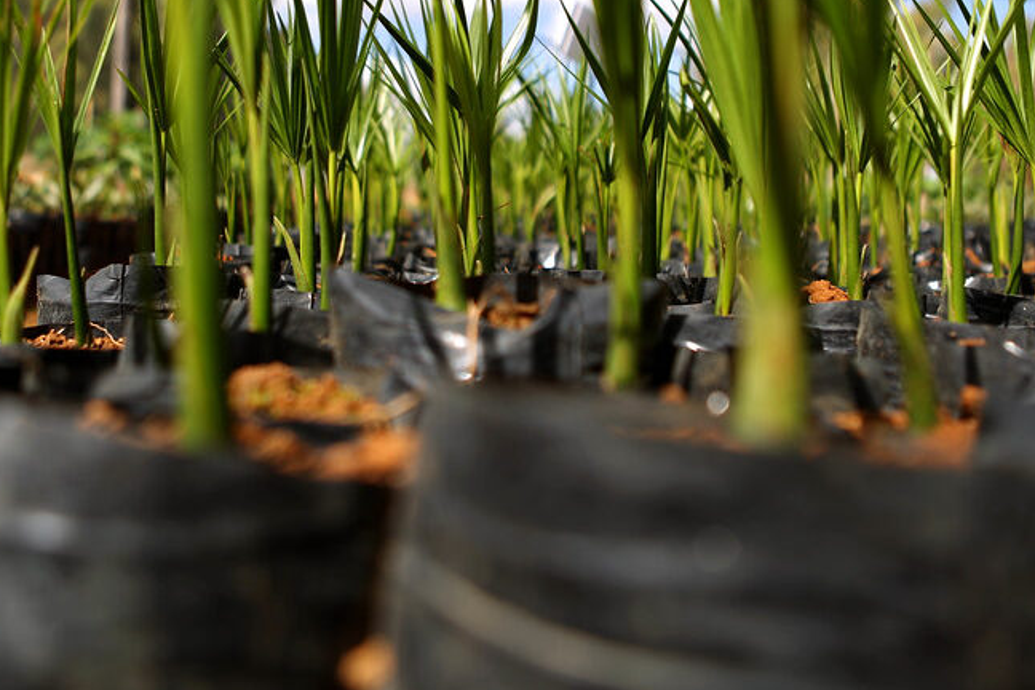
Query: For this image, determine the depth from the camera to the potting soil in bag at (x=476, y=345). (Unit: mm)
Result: Maybe 431 millimetres.
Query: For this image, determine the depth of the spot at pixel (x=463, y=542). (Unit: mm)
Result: Maybe 258 millimetres.
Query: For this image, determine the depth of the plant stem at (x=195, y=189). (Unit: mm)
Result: Maybe 309 millimetres.
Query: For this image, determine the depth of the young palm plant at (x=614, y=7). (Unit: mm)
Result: Maybe 352 millimetres.
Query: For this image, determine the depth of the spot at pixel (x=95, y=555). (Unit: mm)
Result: Maybe 266 millimetres.
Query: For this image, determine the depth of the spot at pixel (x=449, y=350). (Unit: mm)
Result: Maybe 435 millimetres.
